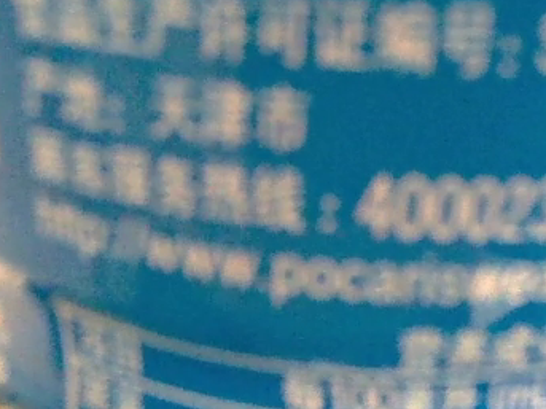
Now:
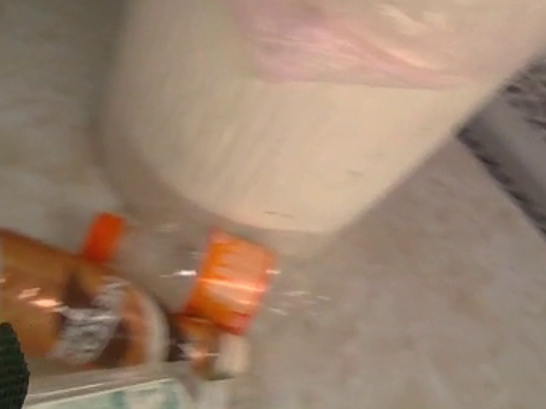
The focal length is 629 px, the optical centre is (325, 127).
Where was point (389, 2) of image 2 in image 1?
out of view
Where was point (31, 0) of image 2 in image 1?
out of view
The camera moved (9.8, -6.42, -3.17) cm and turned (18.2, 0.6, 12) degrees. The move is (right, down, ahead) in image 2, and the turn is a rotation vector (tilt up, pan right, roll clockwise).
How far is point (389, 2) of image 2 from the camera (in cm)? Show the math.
Same point in image 1: out of view, so can't triangulate
Depth: about 26.6 cm
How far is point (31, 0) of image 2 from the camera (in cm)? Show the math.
Same point in image 1: out of view, so can't triangulate
Depth: about 53.4 cm
